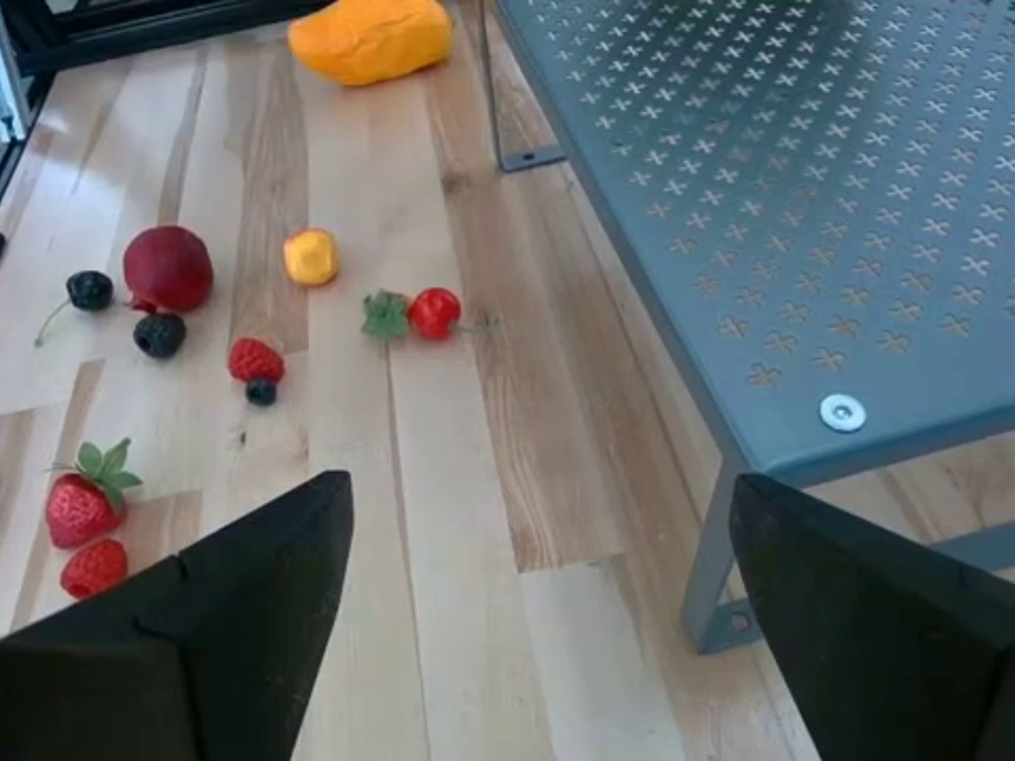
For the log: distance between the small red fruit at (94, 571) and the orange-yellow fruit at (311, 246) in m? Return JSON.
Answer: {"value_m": 0.194}
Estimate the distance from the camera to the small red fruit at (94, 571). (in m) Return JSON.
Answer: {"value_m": 0.284}
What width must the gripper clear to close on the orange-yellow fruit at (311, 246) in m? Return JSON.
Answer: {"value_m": 0.029}
